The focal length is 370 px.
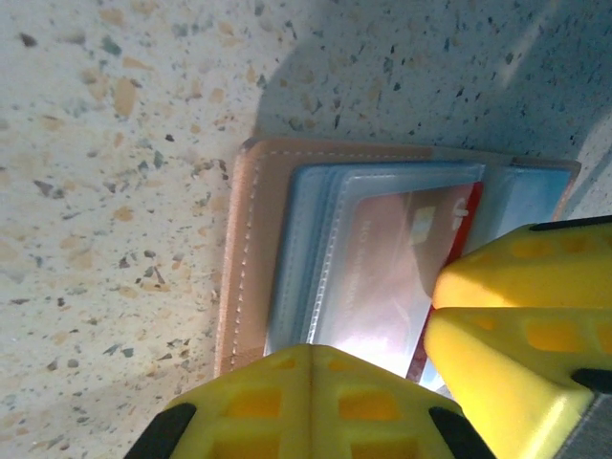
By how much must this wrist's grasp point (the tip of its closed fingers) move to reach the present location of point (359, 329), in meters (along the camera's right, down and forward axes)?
(0.015, -0.004, 0.020)

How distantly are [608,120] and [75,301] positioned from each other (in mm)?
223

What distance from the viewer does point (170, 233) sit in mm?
72

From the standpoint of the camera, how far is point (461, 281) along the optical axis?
0.116m

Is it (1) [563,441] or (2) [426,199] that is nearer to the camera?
(1) [563,441]

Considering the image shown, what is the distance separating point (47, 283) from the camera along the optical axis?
0.063 m

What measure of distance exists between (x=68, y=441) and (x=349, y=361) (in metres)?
0.062

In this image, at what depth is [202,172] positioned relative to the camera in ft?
0.233

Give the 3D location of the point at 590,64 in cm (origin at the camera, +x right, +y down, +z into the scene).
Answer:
(10.9, -6.3, 14.1)

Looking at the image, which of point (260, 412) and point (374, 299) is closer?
point (260, 412)

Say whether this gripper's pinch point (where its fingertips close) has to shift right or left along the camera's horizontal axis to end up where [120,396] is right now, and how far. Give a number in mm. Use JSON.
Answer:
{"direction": "left", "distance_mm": 42}

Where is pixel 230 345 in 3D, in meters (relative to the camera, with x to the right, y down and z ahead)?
(-0.018, 0.028, 0.090)

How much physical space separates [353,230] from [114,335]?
0.192 feet

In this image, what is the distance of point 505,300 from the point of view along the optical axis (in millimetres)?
112

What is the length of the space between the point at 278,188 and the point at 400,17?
0.154 ft

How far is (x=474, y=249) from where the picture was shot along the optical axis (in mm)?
137

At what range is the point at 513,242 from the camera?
11.8 centimetres

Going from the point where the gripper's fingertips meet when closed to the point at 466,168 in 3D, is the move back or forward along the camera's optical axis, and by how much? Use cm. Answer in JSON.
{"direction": "forward", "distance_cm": 2.3}

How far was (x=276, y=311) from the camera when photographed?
0.093m

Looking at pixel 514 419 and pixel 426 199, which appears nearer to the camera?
pixel 514 419

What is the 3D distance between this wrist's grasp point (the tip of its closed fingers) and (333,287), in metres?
0.021

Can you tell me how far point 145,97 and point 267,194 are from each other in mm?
30

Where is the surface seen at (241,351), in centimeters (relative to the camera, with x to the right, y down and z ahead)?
(-1.6, 3.1, 9.3)

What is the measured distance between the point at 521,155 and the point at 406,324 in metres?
0.078

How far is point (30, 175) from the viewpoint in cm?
5.6

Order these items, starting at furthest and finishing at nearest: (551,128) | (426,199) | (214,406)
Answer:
(551,128)
(426,199)
(214,406)

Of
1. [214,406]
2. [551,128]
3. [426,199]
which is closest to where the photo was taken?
[214,406]
